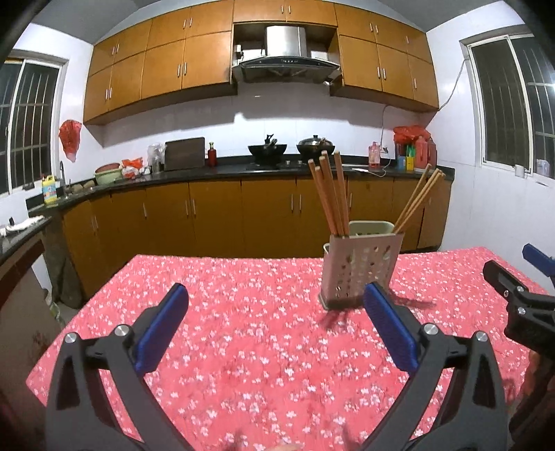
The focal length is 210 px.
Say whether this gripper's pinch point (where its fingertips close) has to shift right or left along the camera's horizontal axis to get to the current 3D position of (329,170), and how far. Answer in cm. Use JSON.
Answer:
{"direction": "right", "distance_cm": 6.3}

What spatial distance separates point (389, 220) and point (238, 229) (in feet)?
3.987

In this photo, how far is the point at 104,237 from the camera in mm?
1293

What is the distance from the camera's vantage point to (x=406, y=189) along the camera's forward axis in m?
1.513

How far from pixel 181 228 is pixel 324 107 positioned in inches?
66.55

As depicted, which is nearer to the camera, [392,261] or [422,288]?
[392,261]

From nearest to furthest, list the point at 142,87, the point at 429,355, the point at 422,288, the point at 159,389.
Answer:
1. the point at 429,355
2. the point at 159,389
3. the point at 422,288
4. the point at 142,87

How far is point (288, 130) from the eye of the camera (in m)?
1.858

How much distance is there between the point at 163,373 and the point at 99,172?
2.198 metres

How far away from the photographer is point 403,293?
375 mm

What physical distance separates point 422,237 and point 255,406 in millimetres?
2046

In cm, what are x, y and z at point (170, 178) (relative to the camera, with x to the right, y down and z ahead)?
(-77.7, -35.0, 139.6)

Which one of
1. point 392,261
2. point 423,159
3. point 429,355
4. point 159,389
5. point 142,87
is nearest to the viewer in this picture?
point 429,355

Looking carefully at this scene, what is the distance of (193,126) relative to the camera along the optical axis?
5.868 feet

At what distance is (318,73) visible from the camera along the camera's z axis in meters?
1.447

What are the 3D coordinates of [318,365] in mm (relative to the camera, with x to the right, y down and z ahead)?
(57, 190, 244)

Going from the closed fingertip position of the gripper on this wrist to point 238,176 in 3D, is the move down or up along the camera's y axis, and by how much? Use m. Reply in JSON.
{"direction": "up", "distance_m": 0.379}

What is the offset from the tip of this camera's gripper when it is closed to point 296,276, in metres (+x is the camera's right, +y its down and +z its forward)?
(0.043, 0.075, 0.331)

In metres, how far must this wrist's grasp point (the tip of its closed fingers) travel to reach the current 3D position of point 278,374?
0.190

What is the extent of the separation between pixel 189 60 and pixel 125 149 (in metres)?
1.189

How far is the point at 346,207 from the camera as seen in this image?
0.903ft

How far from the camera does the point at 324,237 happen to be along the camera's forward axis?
5.289 ft

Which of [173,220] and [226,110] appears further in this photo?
[226,110]

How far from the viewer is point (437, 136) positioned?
160.1cm

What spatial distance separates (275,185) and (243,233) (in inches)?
16.61

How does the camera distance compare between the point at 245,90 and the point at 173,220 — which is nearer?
the point at 173,220

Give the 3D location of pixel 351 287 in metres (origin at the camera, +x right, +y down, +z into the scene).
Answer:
(0.129, 0.105, 0.342)
